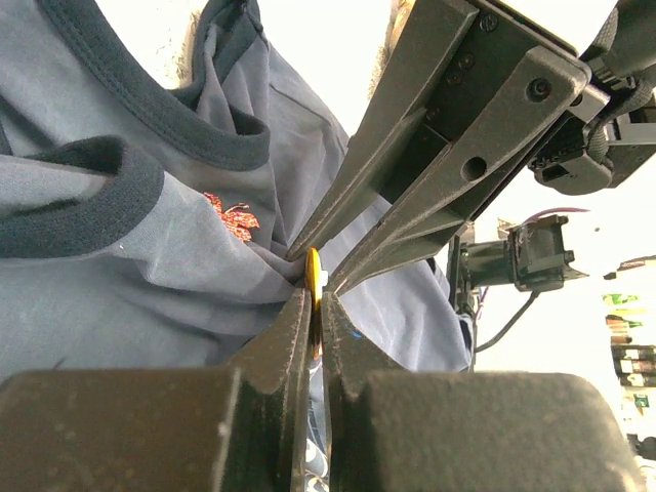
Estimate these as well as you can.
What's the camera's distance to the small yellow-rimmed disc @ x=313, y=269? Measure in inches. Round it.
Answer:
About 6 in.
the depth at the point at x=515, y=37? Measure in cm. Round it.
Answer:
About 14 cm.
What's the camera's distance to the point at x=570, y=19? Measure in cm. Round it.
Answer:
About 13 cm.
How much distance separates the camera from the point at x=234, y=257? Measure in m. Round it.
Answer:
About 0.15 m.
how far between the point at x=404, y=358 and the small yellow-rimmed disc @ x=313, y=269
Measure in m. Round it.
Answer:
About 0.23 m.
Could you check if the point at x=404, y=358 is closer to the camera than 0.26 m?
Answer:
No.
